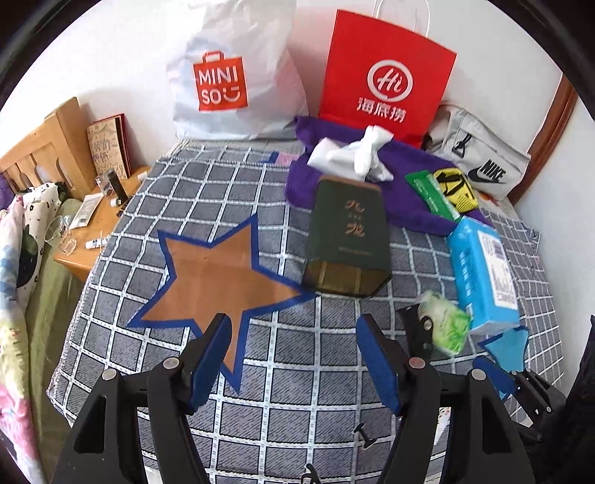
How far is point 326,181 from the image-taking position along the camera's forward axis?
24.3cm

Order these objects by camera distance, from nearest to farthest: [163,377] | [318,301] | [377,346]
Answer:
1. [163,377]
2. [377,346]
3. [318,301]

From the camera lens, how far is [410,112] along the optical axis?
0.329m

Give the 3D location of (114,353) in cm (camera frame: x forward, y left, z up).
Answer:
(16.6, 18.5, -9.8)

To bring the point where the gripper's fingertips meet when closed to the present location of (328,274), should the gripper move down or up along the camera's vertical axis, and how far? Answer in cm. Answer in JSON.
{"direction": "up", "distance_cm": 2.1}

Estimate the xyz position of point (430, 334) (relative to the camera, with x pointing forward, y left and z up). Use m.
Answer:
(0.203, -0.146, -0.080)

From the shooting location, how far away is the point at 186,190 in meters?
0.297

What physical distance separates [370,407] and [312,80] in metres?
0.549

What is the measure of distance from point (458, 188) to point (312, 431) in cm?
45.2

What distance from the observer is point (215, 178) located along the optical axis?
314 millimetres

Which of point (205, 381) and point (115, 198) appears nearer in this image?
point (205, 381)

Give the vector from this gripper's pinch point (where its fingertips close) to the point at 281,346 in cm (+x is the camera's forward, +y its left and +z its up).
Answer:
(7.2, 1.1, -4.7)

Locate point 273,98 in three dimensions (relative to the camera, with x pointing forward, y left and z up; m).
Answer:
(0.288, 0.031, 0.245)

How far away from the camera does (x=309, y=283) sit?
0.229 meters

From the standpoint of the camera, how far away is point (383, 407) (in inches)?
7.08

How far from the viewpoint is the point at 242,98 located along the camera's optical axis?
276 millimetres

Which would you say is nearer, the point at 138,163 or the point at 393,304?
the point at 393,304

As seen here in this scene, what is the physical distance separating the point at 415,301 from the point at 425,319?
0.038m

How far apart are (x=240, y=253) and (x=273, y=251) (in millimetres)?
37

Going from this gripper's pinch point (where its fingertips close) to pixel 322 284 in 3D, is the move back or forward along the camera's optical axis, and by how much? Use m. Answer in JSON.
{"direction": "forward", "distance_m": 0.096}

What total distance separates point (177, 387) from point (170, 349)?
153 millimetres

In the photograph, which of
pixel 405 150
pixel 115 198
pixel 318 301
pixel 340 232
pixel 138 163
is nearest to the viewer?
pixel 340 232

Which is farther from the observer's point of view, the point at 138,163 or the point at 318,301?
the point at 138,163

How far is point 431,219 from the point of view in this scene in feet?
0.907

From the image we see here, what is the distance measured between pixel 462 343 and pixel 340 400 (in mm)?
153

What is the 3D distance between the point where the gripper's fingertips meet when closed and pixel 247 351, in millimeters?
94

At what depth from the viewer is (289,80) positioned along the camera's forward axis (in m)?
0.282
